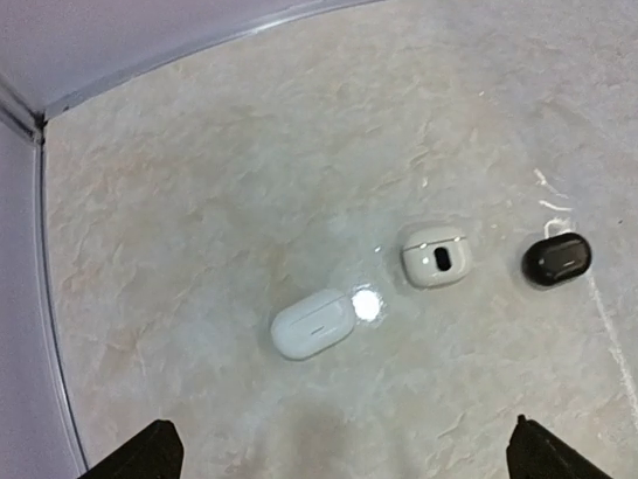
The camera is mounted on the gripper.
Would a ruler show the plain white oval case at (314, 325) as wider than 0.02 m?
Yes.
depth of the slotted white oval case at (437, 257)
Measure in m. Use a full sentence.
The slotted white oval case at (437, 257) appears at a camera distance of 0.296 m.
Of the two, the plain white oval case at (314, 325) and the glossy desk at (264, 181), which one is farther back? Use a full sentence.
Comparing the glossy desk at (264, 181) and the plain white oval case at (314, 325), the more distant object is the glossy desk.
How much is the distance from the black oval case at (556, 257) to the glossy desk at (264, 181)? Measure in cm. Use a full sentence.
The distance from the black oval case at (556, 257) to the glossy desk at (264, 181) is 25.8 cm.
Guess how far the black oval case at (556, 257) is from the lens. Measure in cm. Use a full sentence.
The range from the camera to the black oval case at (556, 257) is 29.5 cm.
